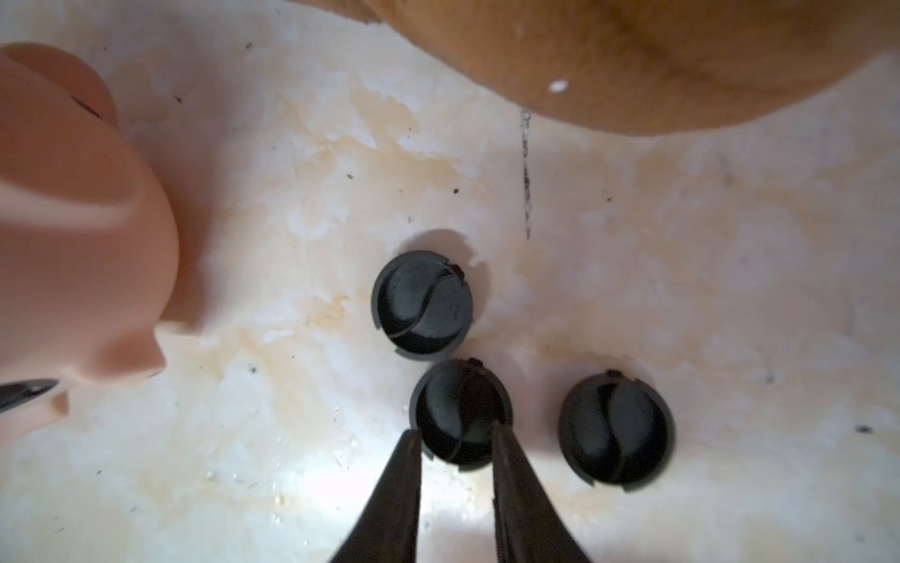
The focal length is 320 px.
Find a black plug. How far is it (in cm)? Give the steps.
Position in the image: (460, 414)
Edge pixels: (434, 457), (484, 368)
Size in pixels = sqrt((484 - 434)^2 + (457 - 368)^2) = 102 px
Real size ≈ 3.5 cm
Distance = focal length * real size / size in pixels = 320 * 3.5 / 102 = 11.0 cm
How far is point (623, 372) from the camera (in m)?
0.111
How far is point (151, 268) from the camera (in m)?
0.101
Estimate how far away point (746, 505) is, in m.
0.107
